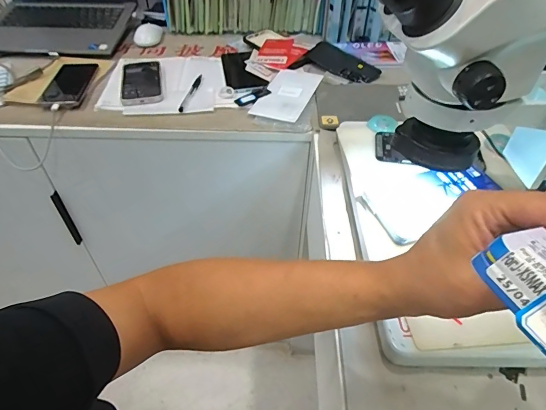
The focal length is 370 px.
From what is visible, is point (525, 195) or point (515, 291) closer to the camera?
point (515, 291)

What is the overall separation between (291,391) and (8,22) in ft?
4.114

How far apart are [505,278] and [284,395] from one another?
3.565 ft

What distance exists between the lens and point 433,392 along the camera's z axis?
0.325 m

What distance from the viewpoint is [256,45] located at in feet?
2.740

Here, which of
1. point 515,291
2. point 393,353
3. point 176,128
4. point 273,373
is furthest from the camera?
point 273,373

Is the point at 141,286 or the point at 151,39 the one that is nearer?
the point at 141,286

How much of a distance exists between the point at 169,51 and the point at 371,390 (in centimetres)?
80.6

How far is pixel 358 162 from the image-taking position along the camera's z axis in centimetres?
51.2

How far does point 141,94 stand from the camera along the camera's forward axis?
0.689 metres

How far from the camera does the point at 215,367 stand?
1.154 metres

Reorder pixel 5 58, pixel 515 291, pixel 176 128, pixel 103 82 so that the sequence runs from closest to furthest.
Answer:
pixel 515 291
pixel 176 128
pixel 103 82
pixel 5 58

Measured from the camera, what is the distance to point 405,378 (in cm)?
33.3

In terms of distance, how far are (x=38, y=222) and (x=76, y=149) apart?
0.238 meters

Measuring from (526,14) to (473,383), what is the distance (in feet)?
0.964

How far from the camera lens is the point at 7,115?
2.253ft

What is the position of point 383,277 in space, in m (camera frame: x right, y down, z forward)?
(0.072, 0.048, 0.245)

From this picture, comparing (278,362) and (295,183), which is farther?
(278,362)

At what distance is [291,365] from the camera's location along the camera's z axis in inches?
45.17

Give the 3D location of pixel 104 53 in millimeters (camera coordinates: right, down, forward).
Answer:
(-369, -332, 822)

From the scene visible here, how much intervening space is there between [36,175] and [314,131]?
1.748 feet

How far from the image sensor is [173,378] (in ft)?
3.665

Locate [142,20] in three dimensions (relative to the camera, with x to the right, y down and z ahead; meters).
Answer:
(-0.328, -0.461, 0.944)
